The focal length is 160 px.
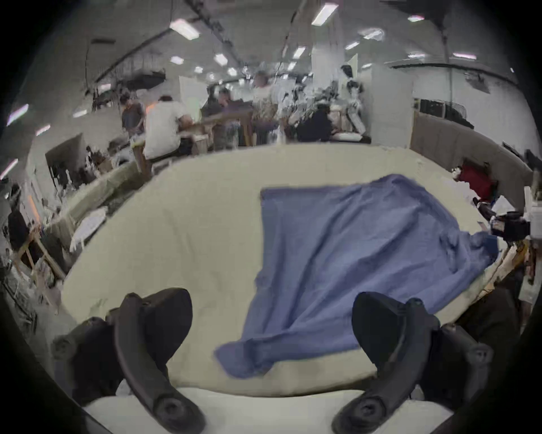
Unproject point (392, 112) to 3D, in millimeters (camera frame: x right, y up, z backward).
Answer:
(2373, 2061, -2099)

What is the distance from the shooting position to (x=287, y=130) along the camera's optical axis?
131.72 inches

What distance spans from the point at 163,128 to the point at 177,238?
1536 millimetres

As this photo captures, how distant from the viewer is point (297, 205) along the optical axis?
41.3 centimetres

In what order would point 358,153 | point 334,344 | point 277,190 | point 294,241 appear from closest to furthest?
point 334,344 → point 294,241 → point 277,190 → point 358,153

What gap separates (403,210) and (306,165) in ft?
1.461

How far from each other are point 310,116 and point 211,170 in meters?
2.082

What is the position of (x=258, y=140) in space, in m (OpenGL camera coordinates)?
(-0.180, 1.033, -2.007)

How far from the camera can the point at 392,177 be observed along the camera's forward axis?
42.6cm

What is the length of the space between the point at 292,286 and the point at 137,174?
2.107 meters

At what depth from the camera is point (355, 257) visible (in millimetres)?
254

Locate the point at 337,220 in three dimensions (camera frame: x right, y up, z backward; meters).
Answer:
(0.151, -0.007, -0.346)

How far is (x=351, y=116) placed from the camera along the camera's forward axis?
2.078m

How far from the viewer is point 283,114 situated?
3.474 meters

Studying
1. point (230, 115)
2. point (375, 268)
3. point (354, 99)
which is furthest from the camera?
point (354, 99)

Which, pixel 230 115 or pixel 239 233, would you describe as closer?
pixel 239 233

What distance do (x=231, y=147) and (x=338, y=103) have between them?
1872 mm

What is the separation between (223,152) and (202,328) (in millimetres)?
1090

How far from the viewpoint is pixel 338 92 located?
1760mm

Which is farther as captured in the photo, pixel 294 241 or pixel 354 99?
pixel 354 99

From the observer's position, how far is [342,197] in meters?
0.413

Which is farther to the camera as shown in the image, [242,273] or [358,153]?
[358,153]

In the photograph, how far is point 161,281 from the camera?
257 mm
